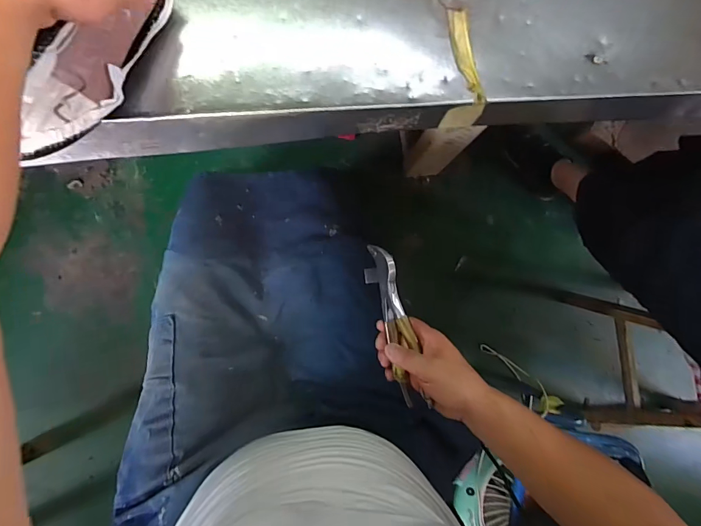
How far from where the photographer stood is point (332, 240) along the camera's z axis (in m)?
0.609

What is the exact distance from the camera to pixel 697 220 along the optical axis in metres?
0.739

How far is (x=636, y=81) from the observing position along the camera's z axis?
45.8cm

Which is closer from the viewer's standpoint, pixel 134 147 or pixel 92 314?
pixel 134 147

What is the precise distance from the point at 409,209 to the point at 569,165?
1.385 ft

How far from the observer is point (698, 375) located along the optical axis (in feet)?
2.626

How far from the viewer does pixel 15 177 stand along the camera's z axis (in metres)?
0.274

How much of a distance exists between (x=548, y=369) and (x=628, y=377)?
0.209 m

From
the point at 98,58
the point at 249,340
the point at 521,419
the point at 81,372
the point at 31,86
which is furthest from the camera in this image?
the point at 81,372

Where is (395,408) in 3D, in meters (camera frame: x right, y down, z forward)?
(0.060, 0.191, 0.523)

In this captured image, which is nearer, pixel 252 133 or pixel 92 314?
pixel 252 133

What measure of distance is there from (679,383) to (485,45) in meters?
1.316

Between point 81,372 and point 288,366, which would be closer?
point 288,366

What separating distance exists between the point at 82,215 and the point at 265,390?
82.8cm

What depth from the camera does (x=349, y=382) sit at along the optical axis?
539 millimetres

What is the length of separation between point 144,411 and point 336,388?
25.3 cm

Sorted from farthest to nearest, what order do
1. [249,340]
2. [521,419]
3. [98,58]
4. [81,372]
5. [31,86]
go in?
[81,372], [249,340], [521,419], [98,58], [31,86]

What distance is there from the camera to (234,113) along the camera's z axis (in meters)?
0.415

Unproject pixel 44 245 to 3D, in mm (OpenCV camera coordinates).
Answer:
(-784, -46, 1018)

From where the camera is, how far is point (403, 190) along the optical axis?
113.2 centimetres

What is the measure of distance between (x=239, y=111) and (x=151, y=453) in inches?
16.95

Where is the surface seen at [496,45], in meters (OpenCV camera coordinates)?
(0.168, -0.249, 0.456)

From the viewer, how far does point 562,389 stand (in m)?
1.176
